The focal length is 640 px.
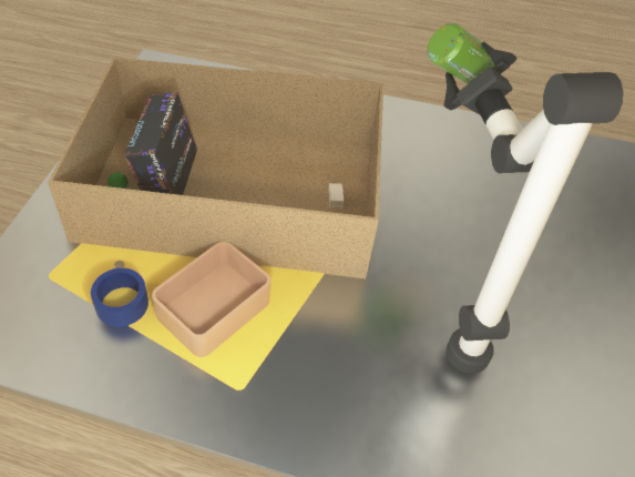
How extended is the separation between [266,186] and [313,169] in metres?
0.119

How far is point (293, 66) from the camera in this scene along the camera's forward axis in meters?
2.870

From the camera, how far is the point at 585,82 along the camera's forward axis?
0.730 m

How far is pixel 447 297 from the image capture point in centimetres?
123.7

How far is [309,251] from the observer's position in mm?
1202

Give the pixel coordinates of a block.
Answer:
(336, 195)

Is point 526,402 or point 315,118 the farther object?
point 315,118

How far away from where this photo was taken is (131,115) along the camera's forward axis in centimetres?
149.7

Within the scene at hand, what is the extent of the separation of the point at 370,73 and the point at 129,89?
5.346 feet

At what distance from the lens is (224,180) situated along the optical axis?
139.1 centimetres

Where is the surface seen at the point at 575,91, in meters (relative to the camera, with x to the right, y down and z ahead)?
(0.283, -0.162, 0.726)

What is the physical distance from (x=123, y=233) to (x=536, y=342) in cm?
79.4

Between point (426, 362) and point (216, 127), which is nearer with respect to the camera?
point (426, 362)

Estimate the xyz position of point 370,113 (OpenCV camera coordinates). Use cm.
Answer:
(11.7, -28.0, 143.7)

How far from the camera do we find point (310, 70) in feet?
9.373

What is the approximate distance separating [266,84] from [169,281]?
52.0 centimetres

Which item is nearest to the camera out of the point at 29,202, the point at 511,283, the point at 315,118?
the point at 511,283

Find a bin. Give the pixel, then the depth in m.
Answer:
(212,298), 1.185 m

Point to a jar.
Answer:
(458, 52)

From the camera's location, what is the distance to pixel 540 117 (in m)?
0.829
